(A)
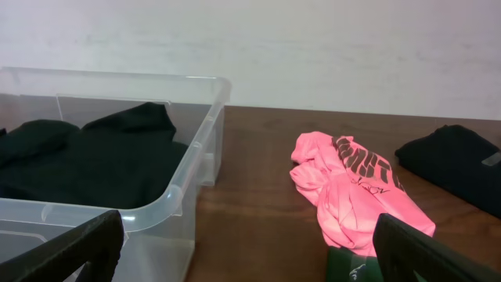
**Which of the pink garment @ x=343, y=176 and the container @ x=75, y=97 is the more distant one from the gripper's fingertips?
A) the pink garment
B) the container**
B

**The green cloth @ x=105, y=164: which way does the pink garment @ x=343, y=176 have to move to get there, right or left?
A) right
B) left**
B

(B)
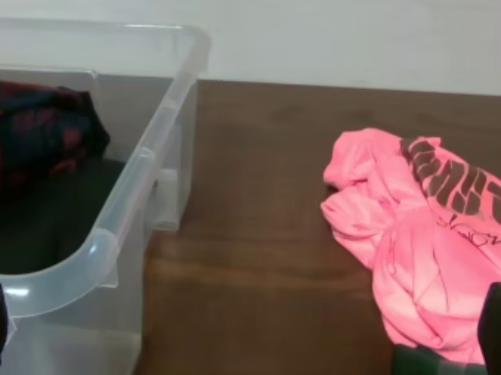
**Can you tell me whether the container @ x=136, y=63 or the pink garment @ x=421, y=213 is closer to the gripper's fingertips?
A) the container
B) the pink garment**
B

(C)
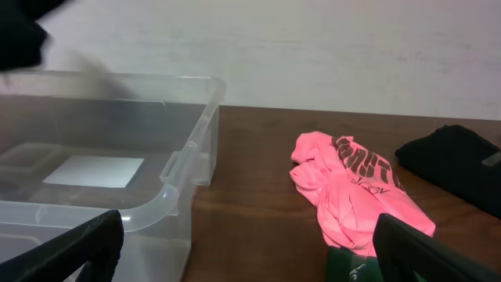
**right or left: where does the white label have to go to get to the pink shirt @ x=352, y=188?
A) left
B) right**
B

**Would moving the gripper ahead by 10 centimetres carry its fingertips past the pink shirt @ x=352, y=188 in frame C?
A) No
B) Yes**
A

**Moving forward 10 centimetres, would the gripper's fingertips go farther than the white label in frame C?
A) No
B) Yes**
A

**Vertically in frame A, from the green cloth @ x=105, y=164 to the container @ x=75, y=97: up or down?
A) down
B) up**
B

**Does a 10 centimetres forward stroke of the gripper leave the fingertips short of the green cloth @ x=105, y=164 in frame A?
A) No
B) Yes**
B

